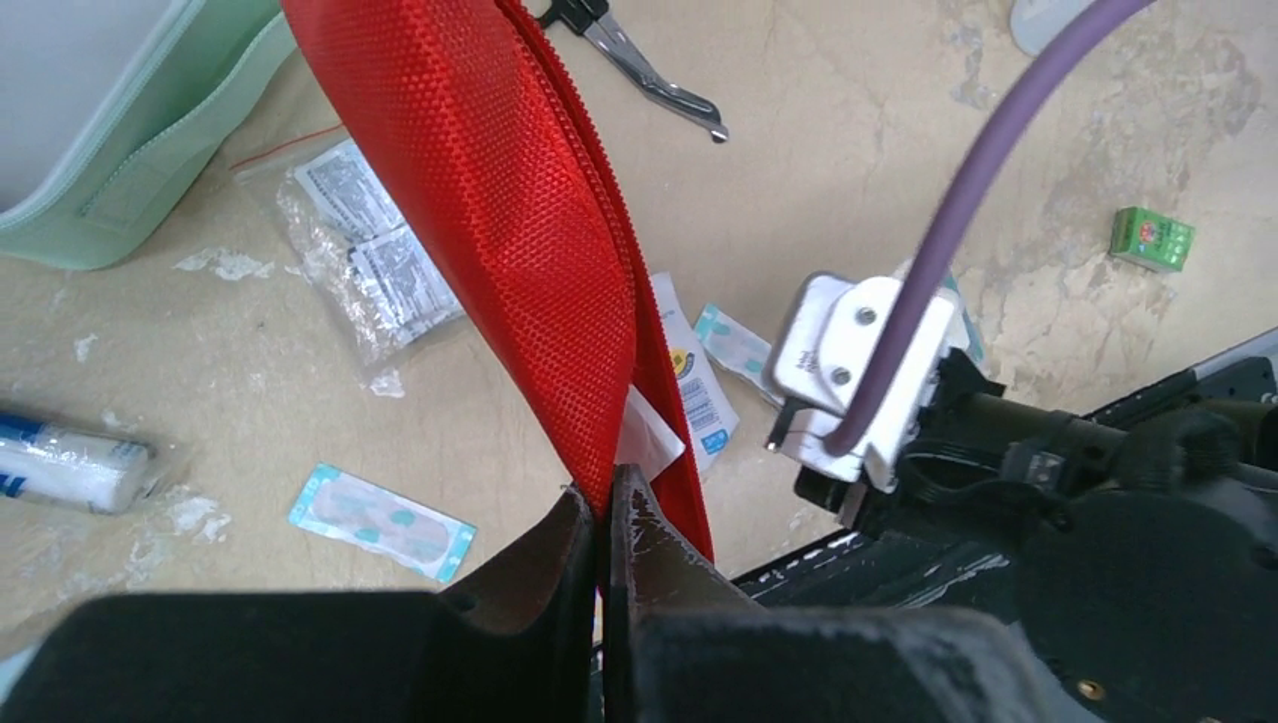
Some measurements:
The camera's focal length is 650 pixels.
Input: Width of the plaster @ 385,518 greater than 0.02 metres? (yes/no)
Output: Yes
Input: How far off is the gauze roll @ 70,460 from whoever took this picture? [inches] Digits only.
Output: 10.9
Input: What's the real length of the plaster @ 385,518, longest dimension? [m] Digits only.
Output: 0.090
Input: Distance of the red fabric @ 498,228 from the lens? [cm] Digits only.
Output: 9.4
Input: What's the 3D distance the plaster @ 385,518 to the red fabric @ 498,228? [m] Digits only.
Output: 0.289
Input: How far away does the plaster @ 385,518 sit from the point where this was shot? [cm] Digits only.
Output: 33.8
